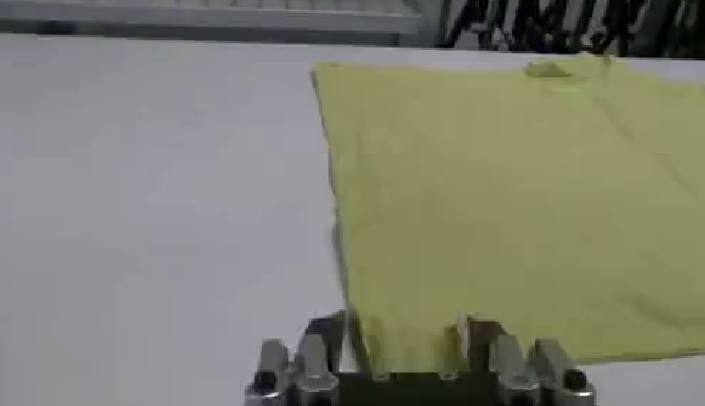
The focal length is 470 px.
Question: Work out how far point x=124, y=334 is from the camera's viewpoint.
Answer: Around 225 mm

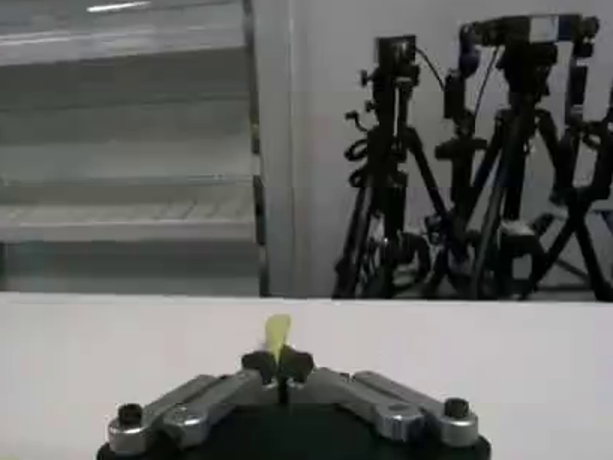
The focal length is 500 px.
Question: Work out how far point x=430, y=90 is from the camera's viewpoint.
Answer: Around 1416 mm

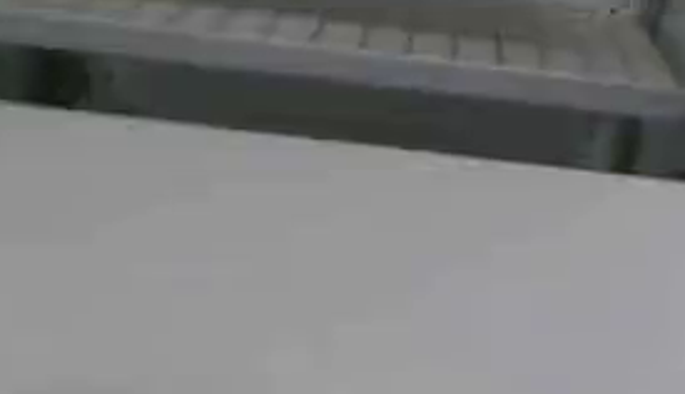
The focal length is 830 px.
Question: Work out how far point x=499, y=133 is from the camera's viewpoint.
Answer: Around 1348 mm

